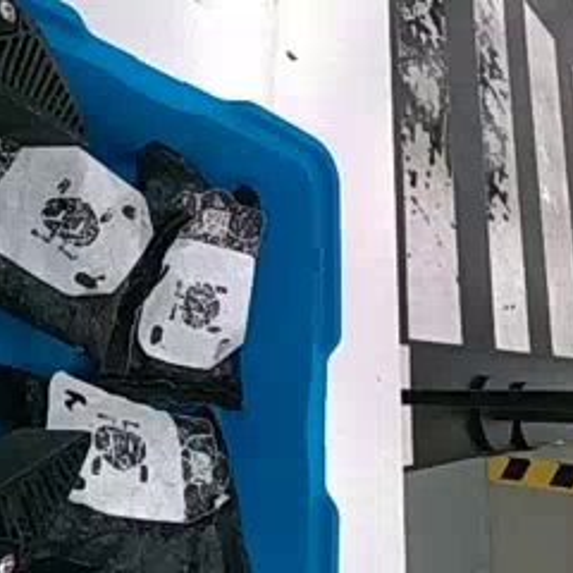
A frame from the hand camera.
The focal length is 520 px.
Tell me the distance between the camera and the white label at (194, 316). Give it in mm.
279
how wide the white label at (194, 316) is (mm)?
55
